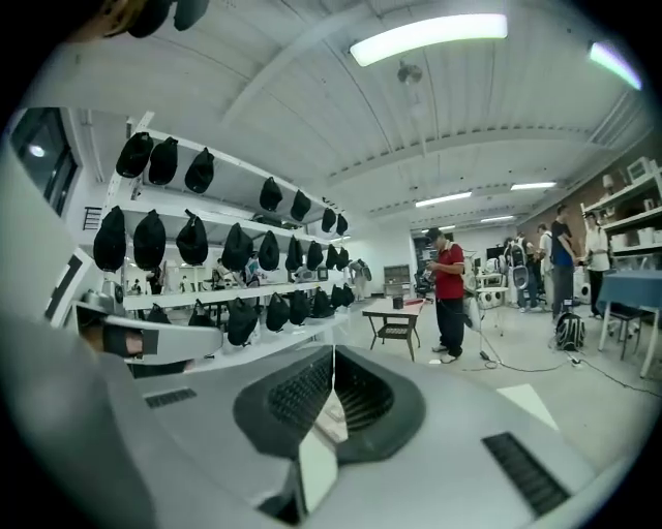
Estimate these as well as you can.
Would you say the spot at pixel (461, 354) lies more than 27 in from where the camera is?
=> yep
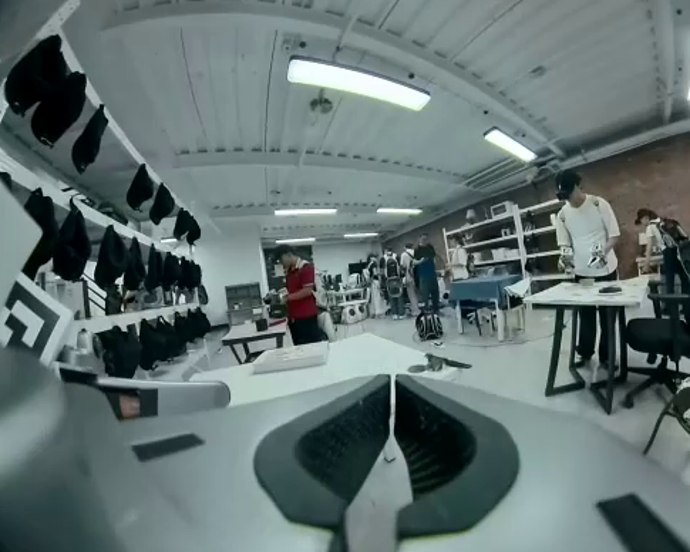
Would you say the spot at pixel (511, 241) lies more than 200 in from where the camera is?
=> nope
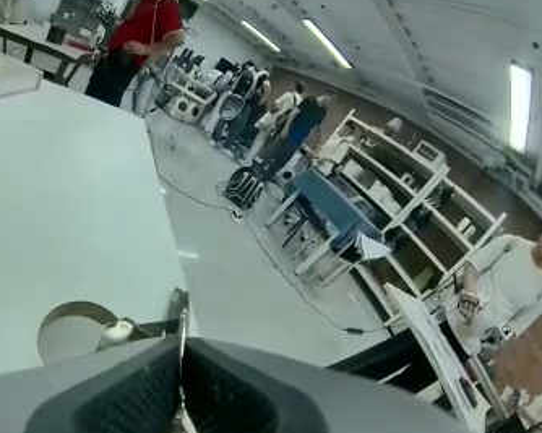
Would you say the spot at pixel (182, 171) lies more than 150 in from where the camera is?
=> nope
